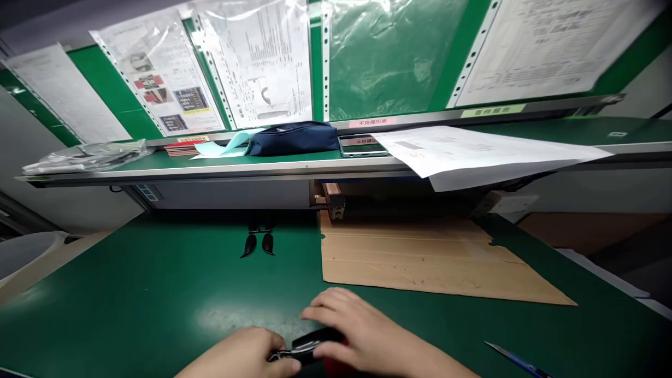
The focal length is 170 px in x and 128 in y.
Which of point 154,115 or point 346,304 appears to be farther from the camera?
point 154,115

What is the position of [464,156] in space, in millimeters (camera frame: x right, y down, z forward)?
(186, -67, 342)

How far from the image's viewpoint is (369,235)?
0.644 metres

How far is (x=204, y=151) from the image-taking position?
39.2 cm

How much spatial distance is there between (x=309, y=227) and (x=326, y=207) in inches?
6.08

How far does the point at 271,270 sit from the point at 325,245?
0.196 meters

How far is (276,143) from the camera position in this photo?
334 millimetres

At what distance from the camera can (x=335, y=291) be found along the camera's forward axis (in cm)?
32.0

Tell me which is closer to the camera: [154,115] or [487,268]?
[154,115]

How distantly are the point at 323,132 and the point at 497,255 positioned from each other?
675mm

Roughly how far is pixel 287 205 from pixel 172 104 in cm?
60.4

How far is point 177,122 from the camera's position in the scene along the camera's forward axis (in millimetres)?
391

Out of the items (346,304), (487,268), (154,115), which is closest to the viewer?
(346,304)

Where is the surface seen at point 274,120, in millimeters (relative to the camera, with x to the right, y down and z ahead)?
(-161, -244, 435)

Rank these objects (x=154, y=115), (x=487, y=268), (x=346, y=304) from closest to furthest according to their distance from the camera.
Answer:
(x=346, y=304) → (x=154, y=115) → (x=487, y=268)

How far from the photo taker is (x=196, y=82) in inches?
13.09

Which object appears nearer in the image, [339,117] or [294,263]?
[339,117]

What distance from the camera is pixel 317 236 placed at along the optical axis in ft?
2.020

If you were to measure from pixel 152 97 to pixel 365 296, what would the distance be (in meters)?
0.888

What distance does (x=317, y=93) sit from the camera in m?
0.410

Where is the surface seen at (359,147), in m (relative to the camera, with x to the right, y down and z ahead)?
(0.059, -0.155, 0.534)

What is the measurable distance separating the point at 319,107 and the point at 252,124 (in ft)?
0.608

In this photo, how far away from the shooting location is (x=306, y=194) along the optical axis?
0.735 meters
